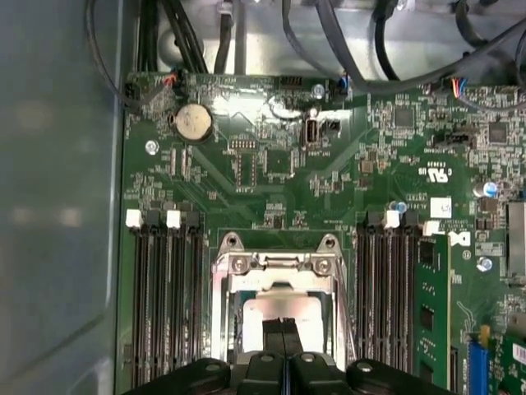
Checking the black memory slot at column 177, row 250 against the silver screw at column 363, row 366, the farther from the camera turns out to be the black memory slot.
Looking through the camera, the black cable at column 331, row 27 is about 5.4 in away.
